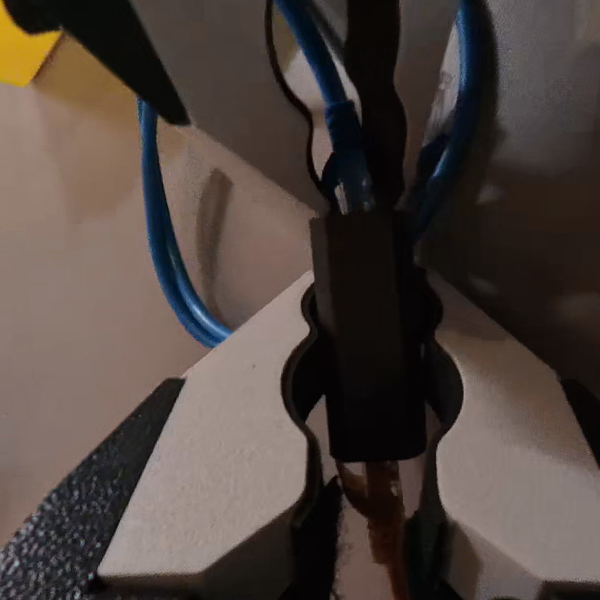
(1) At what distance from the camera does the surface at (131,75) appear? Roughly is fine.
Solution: approximately 3 in
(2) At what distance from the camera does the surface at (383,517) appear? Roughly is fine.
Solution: approximately 4 in
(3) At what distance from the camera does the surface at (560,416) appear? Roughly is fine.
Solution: approximately 3 in
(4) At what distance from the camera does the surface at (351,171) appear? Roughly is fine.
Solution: approximately 5 in
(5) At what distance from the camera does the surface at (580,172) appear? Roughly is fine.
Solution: approximately 5 in
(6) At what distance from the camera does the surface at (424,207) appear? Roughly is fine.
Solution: approximately 6 in
